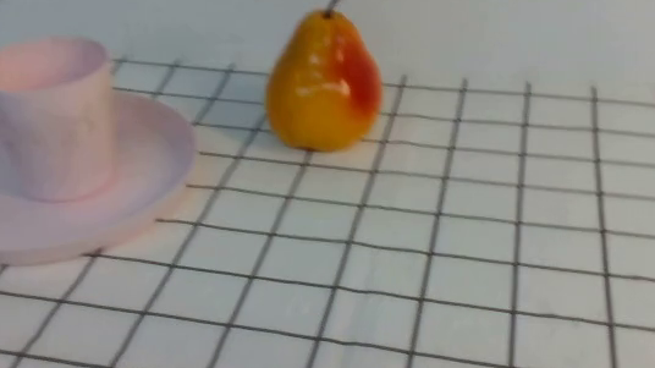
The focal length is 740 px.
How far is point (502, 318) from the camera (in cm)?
38.8
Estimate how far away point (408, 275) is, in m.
0.41
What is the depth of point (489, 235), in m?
0.44
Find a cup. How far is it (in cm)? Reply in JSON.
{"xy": [48, 104], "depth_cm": 41.2}
